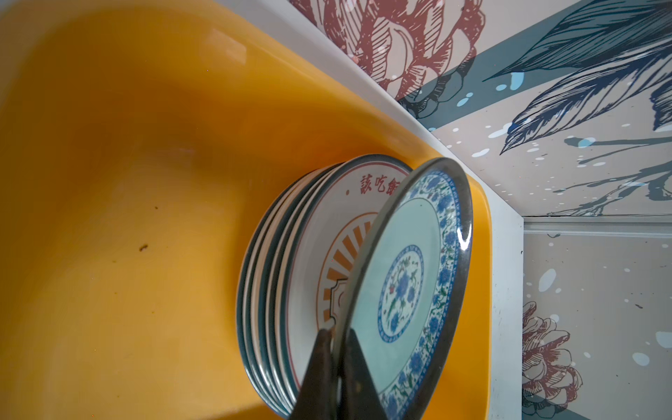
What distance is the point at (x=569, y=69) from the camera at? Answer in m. 0.240 m.
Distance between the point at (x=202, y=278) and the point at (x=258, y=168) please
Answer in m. 0.073 m.
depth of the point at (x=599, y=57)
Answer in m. 0.224 m.
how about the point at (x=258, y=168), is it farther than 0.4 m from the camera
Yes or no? No.
